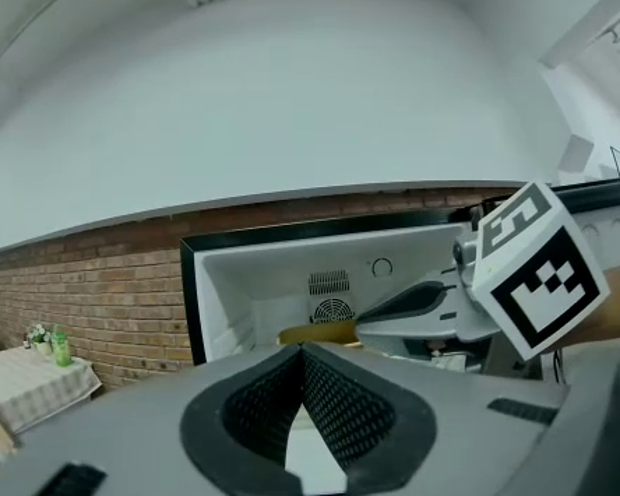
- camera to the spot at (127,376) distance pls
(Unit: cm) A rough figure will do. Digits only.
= 72
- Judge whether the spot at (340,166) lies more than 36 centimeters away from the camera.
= Yes.
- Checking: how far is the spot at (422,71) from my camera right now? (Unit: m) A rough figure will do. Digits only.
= 0.77
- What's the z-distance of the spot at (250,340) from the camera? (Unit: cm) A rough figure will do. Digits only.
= 40
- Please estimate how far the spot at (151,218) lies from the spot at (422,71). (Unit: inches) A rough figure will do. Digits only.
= 56
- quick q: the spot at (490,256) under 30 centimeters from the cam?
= Yes.
